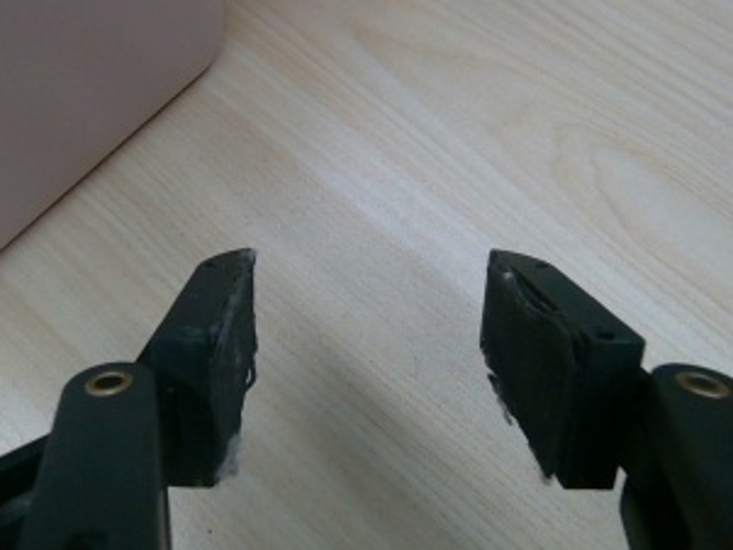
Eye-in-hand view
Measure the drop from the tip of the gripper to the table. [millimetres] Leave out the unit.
31
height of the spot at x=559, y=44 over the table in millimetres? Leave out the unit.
0
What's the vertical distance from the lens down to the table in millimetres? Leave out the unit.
138
